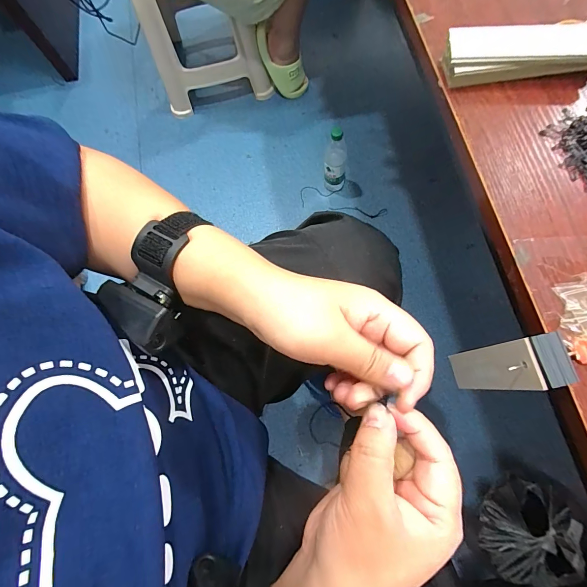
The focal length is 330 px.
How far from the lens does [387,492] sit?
160 mm

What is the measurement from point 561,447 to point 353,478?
0.942 meters

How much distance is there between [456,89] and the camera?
0.275m

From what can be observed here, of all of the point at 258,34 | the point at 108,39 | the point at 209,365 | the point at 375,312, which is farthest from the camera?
the point at 108,39

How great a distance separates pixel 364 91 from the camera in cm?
119.2

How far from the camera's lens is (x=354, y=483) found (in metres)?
0.162

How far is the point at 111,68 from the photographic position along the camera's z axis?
1258mm

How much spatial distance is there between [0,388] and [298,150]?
1.131 m

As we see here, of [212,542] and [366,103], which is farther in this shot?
[366,103]

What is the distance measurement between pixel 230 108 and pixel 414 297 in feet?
3.123

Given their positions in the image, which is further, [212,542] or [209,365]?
[209,365]

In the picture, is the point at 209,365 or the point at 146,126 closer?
the point at 209,365

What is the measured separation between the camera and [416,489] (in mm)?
174

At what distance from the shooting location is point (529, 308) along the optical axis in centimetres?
22.2

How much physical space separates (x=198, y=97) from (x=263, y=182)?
1.386 ft

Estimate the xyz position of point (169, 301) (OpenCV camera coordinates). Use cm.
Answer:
(-9.1, 0.6, 23.7)

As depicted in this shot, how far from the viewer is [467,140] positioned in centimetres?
26.1

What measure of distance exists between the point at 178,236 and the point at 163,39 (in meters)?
1.191

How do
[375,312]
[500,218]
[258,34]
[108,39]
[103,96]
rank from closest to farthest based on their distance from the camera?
[375,312] → [500,218] → [258,34] → [108,39] → [103,96]

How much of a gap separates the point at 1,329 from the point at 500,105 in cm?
36.8

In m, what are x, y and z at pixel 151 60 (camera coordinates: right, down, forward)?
(-0.505, -0.831, 1.158)

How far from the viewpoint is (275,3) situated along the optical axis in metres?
0.854

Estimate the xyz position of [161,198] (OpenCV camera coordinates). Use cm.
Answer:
(-10.0, -7.2, 24.8)
